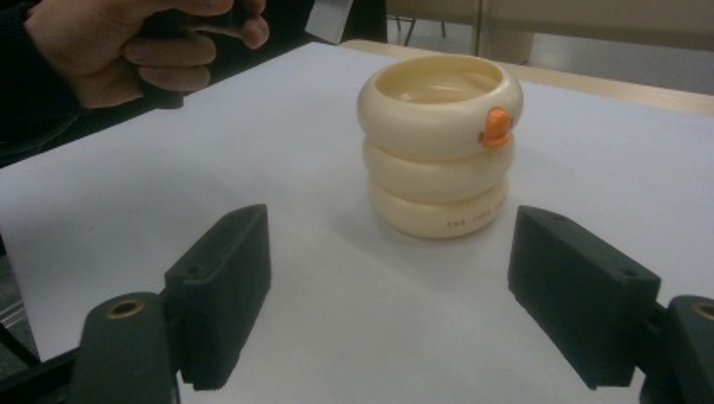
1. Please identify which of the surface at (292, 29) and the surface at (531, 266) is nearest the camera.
the surface at (531, 266)
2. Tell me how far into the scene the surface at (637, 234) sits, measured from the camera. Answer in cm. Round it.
24 centimeters
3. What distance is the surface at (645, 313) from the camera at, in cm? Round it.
7 centimeters
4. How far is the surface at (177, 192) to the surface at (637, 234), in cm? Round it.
37 centimeters
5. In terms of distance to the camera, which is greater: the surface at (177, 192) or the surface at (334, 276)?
the surface at (177, 192)
